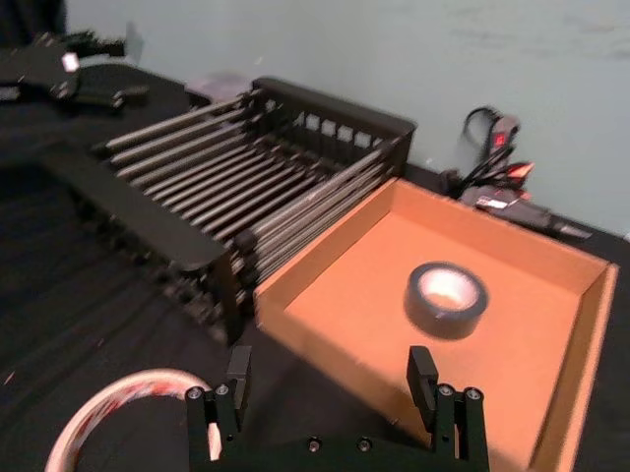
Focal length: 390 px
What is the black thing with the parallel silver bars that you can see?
It is a rack with black end panels and metal rods running between them.
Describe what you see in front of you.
My two black gripper fingers are over a black cloth-covered surface with a black rack of metal rods, a shallow orange-brown box holding a roll of grey tape, another ring-shaped roll at the lower left, and some cables by a pale wall.
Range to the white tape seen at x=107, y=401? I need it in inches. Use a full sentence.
The distance between the camera and the white tape seen at x=107, y=401 comes out to 9.3 in.
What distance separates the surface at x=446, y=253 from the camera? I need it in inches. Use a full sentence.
Relative to the camera, the surface at x=446, y=253 sits at a depth of 14.4 in.
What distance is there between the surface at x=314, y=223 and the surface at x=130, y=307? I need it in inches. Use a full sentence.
The real-world distance between the surface at x=314, y=223 and the surface at x=130, y=307 is approximately 6.3 in.
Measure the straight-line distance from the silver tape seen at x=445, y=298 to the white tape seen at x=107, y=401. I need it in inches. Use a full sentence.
Between the silver tape seen at x=445, y=298 and the white tape seen at x=107, y=401, the distance is 9.9 in.
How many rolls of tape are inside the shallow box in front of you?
Just one
